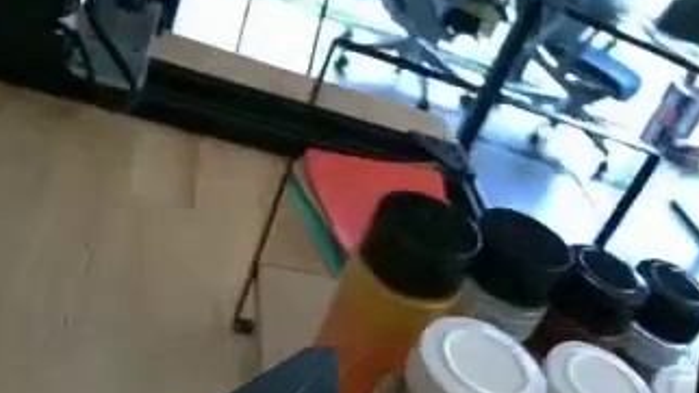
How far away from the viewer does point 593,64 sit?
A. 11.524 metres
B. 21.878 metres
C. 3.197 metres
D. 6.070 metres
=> C. 3.197 metres
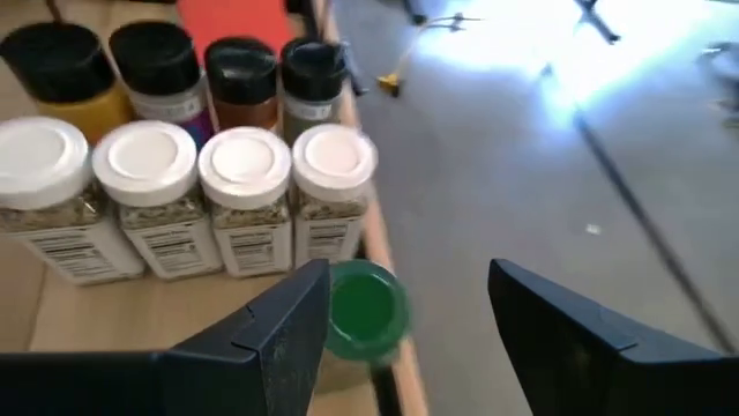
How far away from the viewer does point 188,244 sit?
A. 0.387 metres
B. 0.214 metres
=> B. 0.214 metres
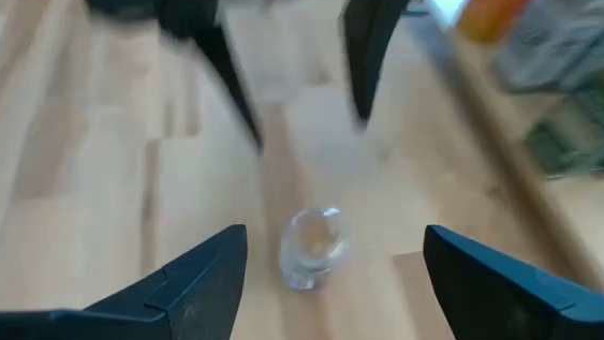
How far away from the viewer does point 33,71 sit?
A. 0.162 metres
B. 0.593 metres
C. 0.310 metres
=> C. 0.310 metres
